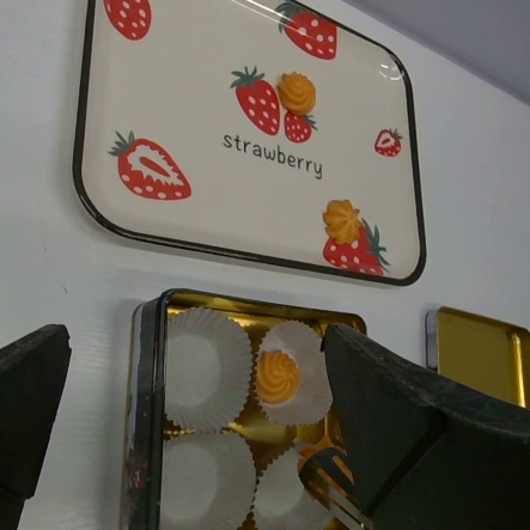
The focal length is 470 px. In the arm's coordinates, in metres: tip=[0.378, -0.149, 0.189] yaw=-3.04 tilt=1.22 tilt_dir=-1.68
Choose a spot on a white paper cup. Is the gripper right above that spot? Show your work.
White paper cup: at (208, 355)
Spot straight below the gripper: (70, 372)
Gap right in the picture ≈ 0.095 m
Gap up in the picture ≈ 0.014 m
Picture right, in the arm's axes = (cos(yaw), sin(yaw)) = (cos(-3.04), sin(-3.04)) = (-0.995, -0.101)
Picture up, in the arm's axes = (-sin(yaw), cos(yaw)) = (0.101, -0.995)
Move = gap right × picture right + gap up × picture up = 0.095 × (-0.995, -0.101) + 0.014 × (0.101, -0.995) = (-0.093, -0.024) m
Target = tip + move = (0.378, -0.149) + (-0.093, -0.024) = (0.285, -0.173) m
Length of the move = √((-0.093)² + (-0.024)²) = 0.096 m
Lined up (within 0.02 m)? 0.096 ≥ 0.02, so no
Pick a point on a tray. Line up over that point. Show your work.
Tray: at (199, 162)
Spot straight below the gripper: (70, 372)
Gap right in the picture ≈ 0.084 m
Gap up in the picture ≈ 0.166 m
Picture right, in the arm's axes = (cos(yaw), sin(yaw)) = (cos(-3.04), sin(-3.04)) = (-0.995, -0.101)
Picture up, in the arm's axes = (-sin(yaw), cos(yaw)) = (0.101, -0.995)
Move = gap right × picture right + gap up × picture up = 0.084 × (-0.995, -0.101) + 0.166 × (0.101, -0.995) = (-0.067, -0.174) m
Target = tip + move = (0.378, -0.149) + (-0.067, -0.174) = (0.311, -0.323) m
Length of the move = √((-0.067)² + (-0.174)²) = 0.186 m
Lined up before the move (within 0.02 m)? 0.186 ≥ 0.02, so no
